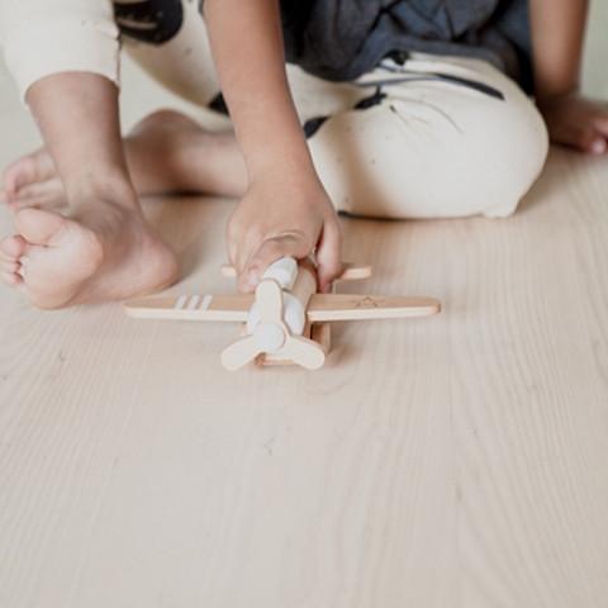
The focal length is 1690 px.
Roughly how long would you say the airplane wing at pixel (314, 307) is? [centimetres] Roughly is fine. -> approximately 19 cm
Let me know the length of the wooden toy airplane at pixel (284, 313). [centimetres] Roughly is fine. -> approximately 18 cm
